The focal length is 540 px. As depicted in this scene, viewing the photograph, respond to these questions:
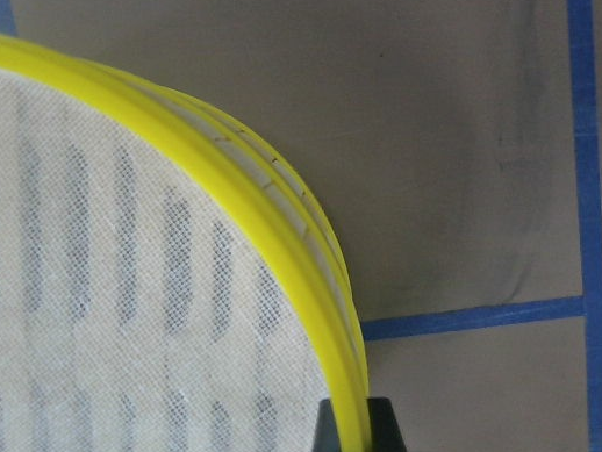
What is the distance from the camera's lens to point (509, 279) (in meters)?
0.240

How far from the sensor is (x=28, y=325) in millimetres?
166

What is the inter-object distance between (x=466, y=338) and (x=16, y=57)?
0.209m

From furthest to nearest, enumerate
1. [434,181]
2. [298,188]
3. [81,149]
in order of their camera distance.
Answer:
[434,181], [298,188], [81,149]

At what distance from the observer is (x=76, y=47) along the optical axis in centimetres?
23.5

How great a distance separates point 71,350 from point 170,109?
87 millimetres

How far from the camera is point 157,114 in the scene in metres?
0.120

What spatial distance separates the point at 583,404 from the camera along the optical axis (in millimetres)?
249

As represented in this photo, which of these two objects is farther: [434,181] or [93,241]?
[434,181]

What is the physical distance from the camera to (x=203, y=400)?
0.165 meters

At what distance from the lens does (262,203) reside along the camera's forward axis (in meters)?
0.122

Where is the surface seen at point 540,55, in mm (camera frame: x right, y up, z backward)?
(100, 71, -221)

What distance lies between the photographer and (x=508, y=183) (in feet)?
0.761

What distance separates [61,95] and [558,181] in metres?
0.196

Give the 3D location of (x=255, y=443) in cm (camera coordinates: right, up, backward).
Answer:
(-1.4, -6.7, -16.5)

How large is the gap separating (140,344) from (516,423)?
0.609 ft

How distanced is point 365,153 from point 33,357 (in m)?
0.148

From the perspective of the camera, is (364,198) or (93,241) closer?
(93,241)

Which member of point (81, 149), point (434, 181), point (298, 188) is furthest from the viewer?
point (434, 181)

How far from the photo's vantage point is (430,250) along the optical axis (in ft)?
0.788

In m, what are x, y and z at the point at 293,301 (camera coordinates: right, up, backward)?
(-0.002, -0.017, -0.122)

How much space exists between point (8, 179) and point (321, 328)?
102 mm

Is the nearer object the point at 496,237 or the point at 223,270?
the point at 223,270
